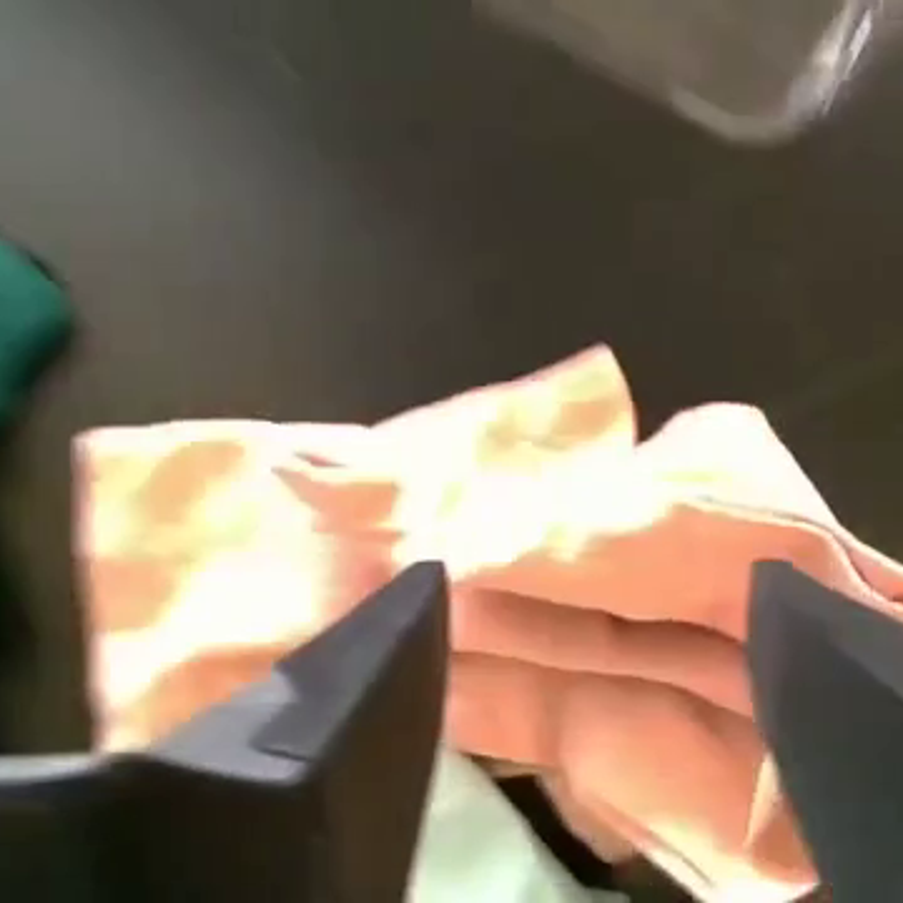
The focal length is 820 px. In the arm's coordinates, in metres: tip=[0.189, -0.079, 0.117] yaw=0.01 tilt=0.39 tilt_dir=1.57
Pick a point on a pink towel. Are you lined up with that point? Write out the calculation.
Pink towel: pixel (460, 543)
Going straight down, the gripper lands at: (576, 554)
Error right in the picture ≈ -0.025 m
Error up in the picture ≈ 0.001 m
Picture right, in the arm's axes = (cos(yaw), sin(yaw)) = (cos(0.01), sin(0.01)) = (1.000, 0.010)
Picture up, in the arm's axes = (-sin(yaw), cos(yaw)) = (-0.010, 1.000)
Move = error right × picture right + error up × picture up = -0.025 × (1.000, 0.010) + 0.001 × (-0.010, 1.000) = (-0.025, 0.001) m
Target = tip + move = (0.189, -0.079) + (-0.025, 0.001) = (0.164, -0.078) m
Length of the move = √((-0.025)² + 0.001²) = 0.025 m
Lined up (within 0.02 m)? 0.025 ≥ 0.02, so no
